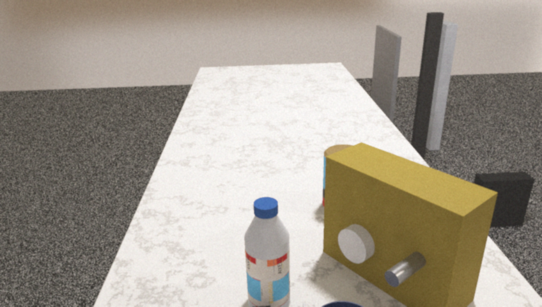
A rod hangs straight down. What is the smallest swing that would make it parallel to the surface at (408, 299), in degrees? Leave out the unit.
0
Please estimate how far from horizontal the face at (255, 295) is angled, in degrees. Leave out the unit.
90
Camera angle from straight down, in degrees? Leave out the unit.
65
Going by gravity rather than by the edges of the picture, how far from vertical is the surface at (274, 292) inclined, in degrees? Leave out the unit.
0
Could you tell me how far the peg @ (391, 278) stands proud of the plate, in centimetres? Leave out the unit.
5
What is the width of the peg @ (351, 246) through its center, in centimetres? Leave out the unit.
5
